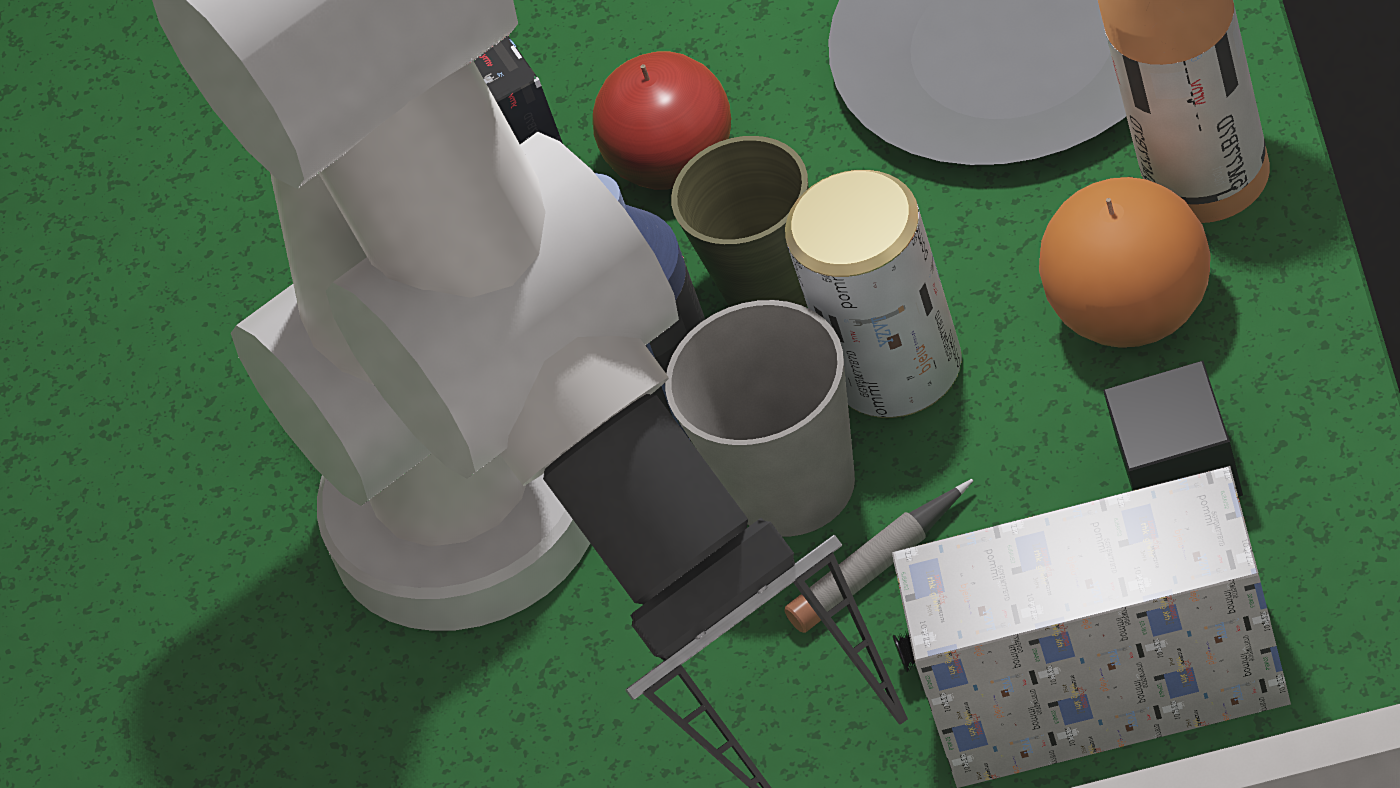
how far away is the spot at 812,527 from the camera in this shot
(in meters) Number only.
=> 2.82
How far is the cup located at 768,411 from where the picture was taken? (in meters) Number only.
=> 2.85
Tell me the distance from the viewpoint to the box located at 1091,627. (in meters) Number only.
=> 2.63
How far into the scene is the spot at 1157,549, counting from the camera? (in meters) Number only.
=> 2.64
